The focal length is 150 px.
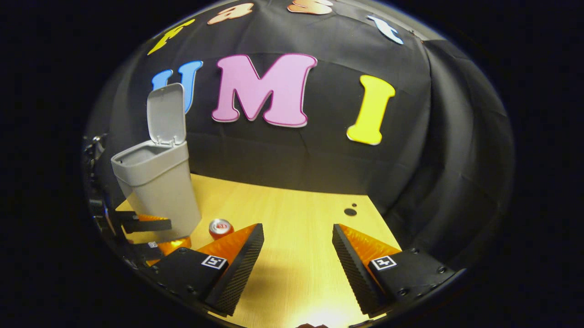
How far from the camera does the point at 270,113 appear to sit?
0.441 metres

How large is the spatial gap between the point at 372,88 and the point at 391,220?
0.741 m

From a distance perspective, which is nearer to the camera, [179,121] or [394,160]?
[179,121]

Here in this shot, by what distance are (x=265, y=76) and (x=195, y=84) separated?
285 millimetres

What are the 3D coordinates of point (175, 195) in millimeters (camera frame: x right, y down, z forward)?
(-284, 74, 255)

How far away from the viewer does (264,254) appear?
30.8 centimetres

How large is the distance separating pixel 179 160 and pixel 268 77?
0.382 meters

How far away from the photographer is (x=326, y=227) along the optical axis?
433mm

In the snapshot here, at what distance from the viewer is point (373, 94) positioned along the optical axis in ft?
1.340

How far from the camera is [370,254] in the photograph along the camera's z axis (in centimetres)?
7.6

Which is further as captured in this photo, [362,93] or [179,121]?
[362,93]

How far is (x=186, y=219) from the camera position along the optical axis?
11.54 inches

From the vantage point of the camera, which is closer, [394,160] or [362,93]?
[362,93]

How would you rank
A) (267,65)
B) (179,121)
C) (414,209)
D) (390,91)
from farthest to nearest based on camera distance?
(414,209) > (390,91) > (267,65) > (179,121)

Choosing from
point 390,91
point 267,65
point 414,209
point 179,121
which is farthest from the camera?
point 414,209

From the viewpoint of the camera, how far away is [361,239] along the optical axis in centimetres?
10.1

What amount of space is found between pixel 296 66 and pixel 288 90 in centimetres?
10.6

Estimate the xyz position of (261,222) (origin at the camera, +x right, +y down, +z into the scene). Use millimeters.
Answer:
(-104, 192, 423)

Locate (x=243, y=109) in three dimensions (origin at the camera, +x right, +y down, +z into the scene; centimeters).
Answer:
(-17.0, -22.5, 43.0)

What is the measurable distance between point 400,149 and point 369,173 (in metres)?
0.194

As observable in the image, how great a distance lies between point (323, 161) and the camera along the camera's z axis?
0.542 m

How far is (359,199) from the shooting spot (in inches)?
24.02

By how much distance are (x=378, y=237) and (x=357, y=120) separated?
47.2 cm
